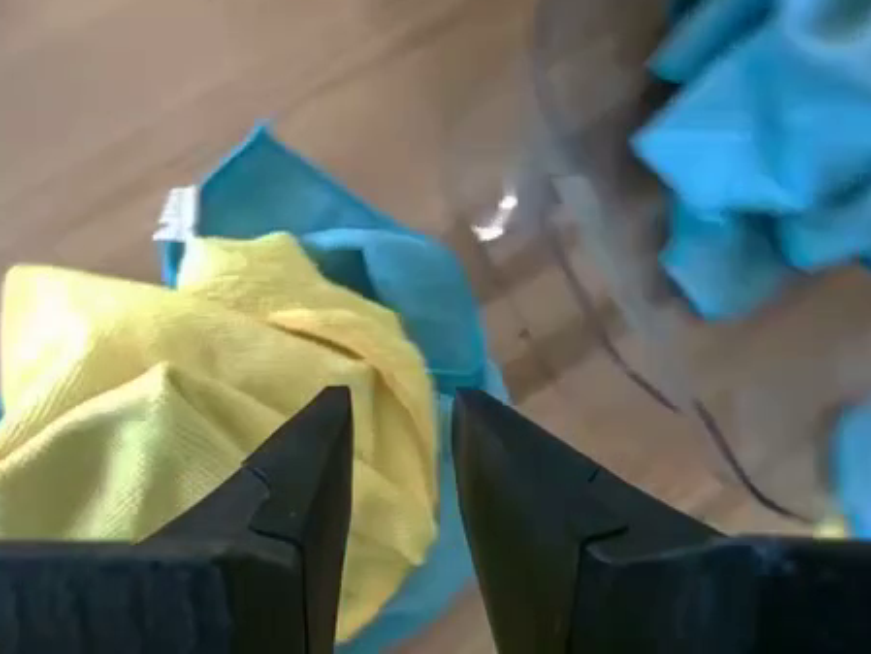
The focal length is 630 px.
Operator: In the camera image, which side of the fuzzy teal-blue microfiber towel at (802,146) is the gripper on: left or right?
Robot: Left
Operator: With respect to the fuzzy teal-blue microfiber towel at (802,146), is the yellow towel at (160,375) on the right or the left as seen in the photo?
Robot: Left
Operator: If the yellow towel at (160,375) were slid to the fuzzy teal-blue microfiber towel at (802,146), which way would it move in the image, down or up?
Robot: Up
